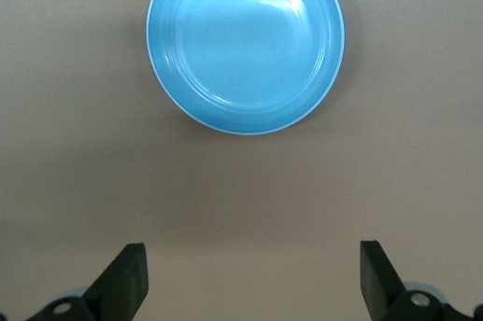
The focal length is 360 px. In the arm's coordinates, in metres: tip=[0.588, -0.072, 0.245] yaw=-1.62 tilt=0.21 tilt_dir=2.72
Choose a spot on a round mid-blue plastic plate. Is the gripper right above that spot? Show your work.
Round mid-blue plastic plate: pixel (246, 32)
Where the gripper would land: (282, 104)
Error right in the picture ~ -0.039 m
Error up in the picture ~ 0.075 m
Picture right, in the arm's axes = (cos(yaw), sin(yaw)) = (cos(-1.62), sin(-1.62)) = (-0.049, -0.999)
Picture up, in the arm's axes = (-sin(yaw), cos(yaw)) = (0.999, -0.049)
Move = error right * picture right + error up * picture up = -0.039 * (-0.049, -0.999) + 0.075 * (0.999, -0.049) = (0.077, 0.035) m
New position = tip + move = (0.588, -0.072) + (0.077, 0.035) = (0.665, -0.037) m
Length of the move = sqrt(0.077**2 + 0.035**2) = 0.085 m
Lined up (within 0.02 m)? 0.085 >= 0.02, so no
